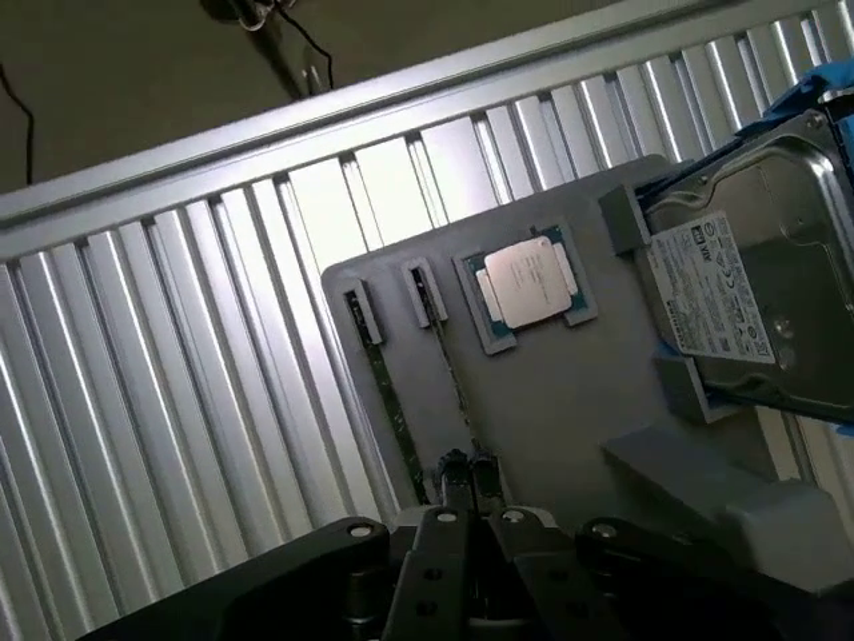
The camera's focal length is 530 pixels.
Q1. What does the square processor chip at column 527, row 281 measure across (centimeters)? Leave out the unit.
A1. 4.4

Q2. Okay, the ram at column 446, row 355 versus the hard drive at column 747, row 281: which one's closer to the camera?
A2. hard drive

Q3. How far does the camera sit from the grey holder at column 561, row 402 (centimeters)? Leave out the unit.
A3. 29.2

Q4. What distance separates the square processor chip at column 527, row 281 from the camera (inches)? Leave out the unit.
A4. 11.0

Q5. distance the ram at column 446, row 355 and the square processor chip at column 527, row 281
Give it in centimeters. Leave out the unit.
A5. 5.9

